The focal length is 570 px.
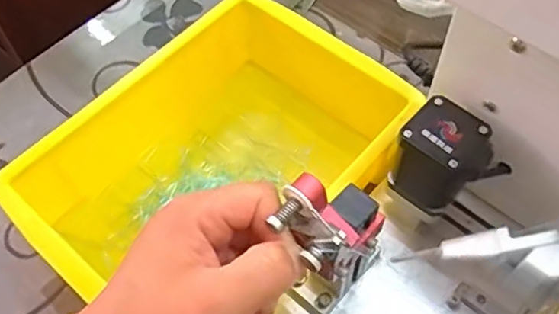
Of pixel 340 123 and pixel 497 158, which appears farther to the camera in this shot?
pixel 340 123

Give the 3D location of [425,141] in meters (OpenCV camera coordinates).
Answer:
(0.085, -0.009, 0.326)

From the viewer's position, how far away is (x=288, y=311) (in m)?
0.367

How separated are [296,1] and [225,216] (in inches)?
13.20

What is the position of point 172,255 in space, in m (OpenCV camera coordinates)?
(-0.048, 0.044, 0.255)

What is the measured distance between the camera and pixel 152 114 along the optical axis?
44.1 centimetres

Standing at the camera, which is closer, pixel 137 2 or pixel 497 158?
pixel 497 158

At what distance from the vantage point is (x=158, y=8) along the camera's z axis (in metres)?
0.549

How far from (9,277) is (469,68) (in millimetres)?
345

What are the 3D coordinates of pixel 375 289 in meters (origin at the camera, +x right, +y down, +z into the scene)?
(0.063, 0.088, 0.373)

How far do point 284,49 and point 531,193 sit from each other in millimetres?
230

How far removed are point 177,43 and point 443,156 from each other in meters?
0.215

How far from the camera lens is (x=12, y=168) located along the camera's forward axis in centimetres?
36.9

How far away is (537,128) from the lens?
1.074ft

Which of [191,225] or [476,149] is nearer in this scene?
[191,225]

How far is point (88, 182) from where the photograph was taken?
0.427 meters

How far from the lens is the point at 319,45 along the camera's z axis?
0.481m

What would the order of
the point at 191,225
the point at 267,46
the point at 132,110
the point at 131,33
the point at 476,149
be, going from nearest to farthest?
the point at 191,225, the point at 476,149, the point at 132,110, the point at 267,46, the point at 131,33

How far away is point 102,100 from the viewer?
0.398 meters

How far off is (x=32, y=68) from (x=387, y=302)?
368 millimetres

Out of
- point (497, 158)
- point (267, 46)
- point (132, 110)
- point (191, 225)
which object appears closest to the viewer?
point (191, 225)

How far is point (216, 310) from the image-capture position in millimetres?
239

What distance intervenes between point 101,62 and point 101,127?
0.131 meters
